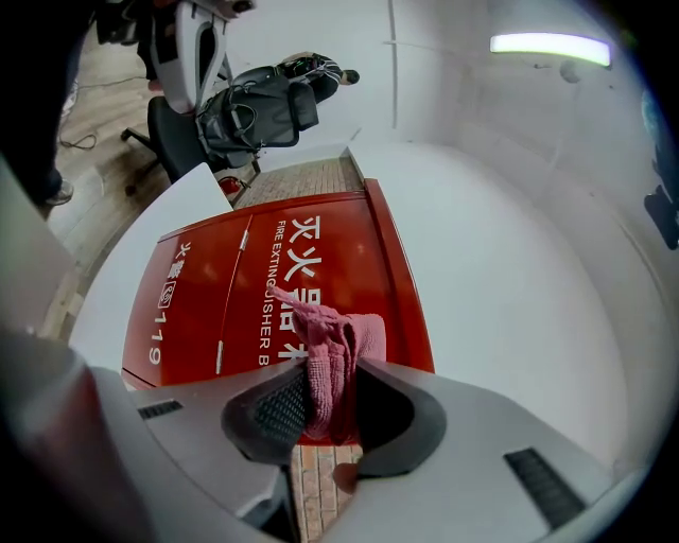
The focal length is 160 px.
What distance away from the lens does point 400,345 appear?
0.433ft

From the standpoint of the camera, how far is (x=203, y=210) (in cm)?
44.5

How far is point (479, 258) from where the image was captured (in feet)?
1.98

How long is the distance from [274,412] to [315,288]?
0.404ft

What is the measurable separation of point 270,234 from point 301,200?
8.2 centimetres

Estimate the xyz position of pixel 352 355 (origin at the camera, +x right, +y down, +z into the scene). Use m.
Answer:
(0.012, 0.050, 0.099)

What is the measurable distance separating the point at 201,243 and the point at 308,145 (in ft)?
8.12

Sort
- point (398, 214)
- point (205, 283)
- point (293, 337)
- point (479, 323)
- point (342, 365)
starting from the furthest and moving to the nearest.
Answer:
point (398, 214) > point (479, 323) > point (205, 283) > point (293, 337) > point (342, 365)

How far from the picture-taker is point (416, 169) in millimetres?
1217

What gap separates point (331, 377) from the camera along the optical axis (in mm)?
88

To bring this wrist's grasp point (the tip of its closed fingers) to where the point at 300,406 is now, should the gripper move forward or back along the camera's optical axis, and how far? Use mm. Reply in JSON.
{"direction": "back", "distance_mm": 29}

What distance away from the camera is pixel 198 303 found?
0.18 metres

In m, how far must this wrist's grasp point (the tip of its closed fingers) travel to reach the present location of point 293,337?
0.05

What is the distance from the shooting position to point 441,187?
1.00 m

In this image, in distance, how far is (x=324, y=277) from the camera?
6.89 inches

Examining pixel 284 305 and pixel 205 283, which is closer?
pixel 284 305

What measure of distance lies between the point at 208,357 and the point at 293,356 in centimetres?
11.0

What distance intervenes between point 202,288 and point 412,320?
266 millimetres

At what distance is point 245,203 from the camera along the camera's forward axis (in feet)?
4.87

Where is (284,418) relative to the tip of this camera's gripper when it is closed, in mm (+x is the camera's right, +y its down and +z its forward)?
(-18, 16, -43)

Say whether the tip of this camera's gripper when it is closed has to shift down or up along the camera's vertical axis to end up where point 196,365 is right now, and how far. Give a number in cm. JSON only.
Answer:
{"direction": "down", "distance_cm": 5.1}

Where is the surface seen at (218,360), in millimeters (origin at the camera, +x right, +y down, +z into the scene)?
(-130, 90, 145)

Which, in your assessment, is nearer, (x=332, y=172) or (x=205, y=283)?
(x=205, y=283)

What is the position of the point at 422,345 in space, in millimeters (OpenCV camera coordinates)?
(77, 58, 125)

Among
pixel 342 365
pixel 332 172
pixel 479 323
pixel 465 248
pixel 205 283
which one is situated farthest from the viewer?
pixel 332 172

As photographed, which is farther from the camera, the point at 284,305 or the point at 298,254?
the point at 298,254

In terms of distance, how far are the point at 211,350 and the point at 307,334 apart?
14.0 cm
